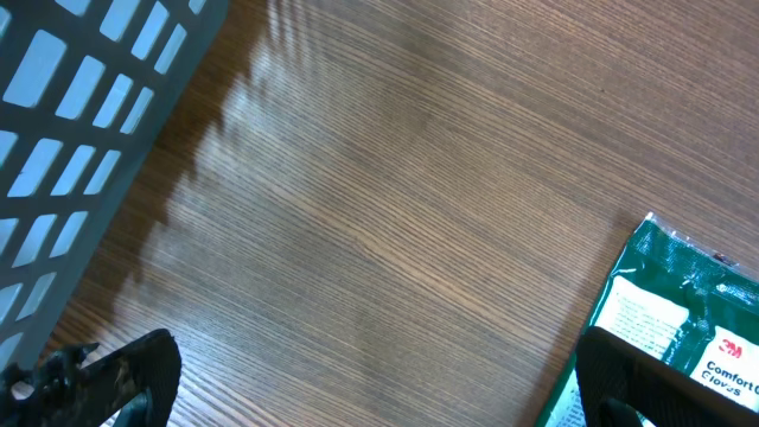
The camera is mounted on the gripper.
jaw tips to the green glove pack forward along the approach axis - 128 millimeters
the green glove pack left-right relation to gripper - right
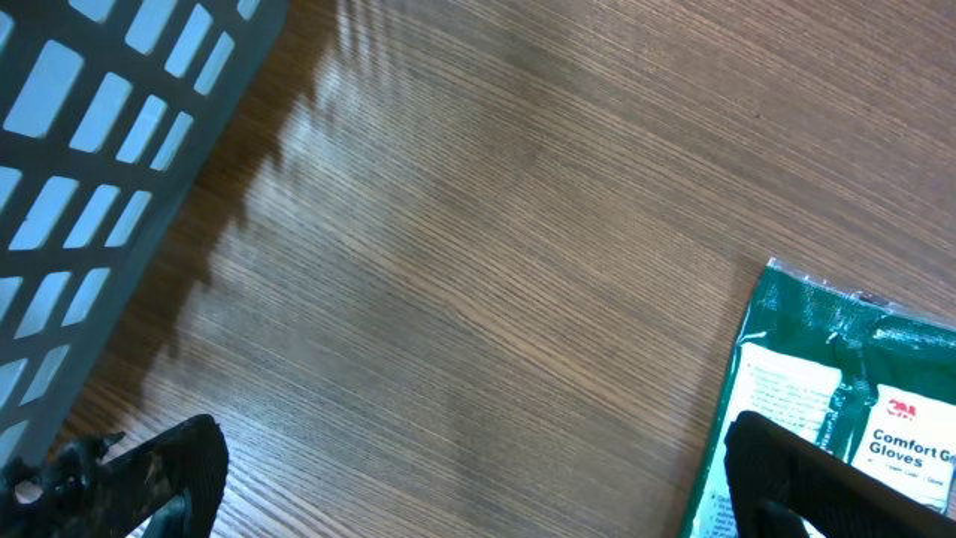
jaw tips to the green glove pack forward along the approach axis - 132 millimeters
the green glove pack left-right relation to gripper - right
